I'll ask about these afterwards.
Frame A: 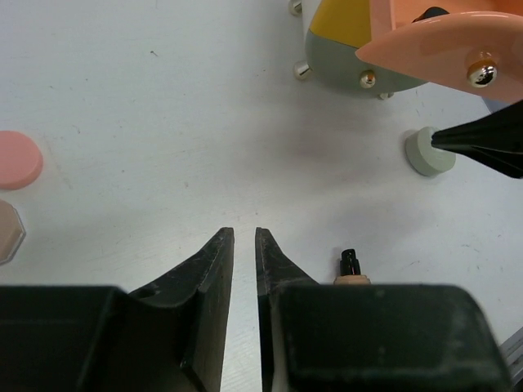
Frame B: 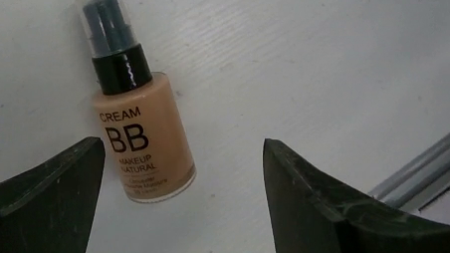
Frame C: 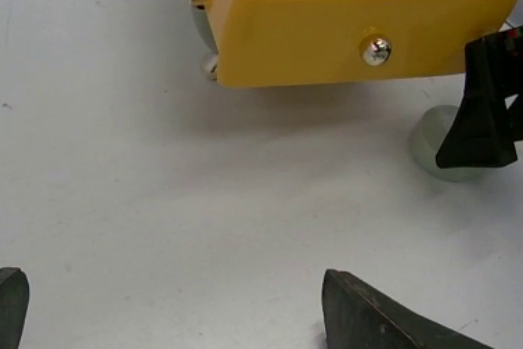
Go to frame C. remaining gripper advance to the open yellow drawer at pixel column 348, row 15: 270 mm
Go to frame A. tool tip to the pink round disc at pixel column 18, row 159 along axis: 137 mm
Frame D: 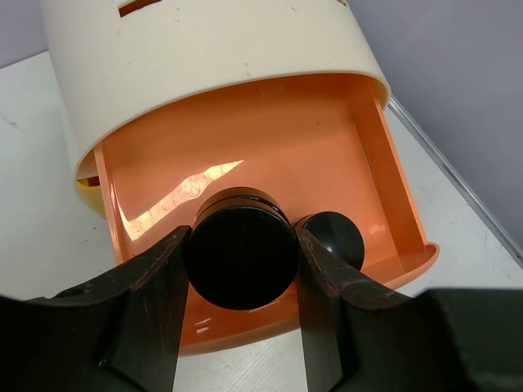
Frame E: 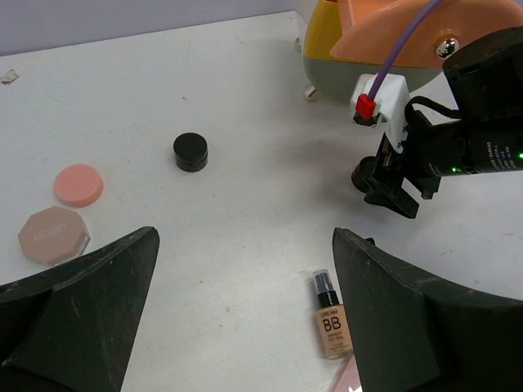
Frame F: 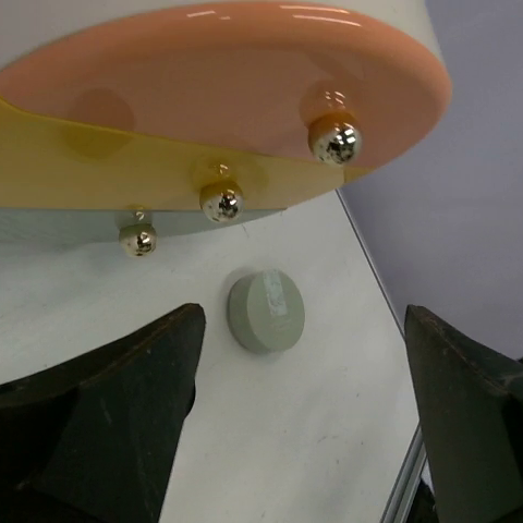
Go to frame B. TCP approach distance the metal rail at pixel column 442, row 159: 68 mm
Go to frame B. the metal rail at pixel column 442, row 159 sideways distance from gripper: 186 mm to the right
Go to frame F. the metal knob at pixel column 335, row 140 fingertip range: 78 mm
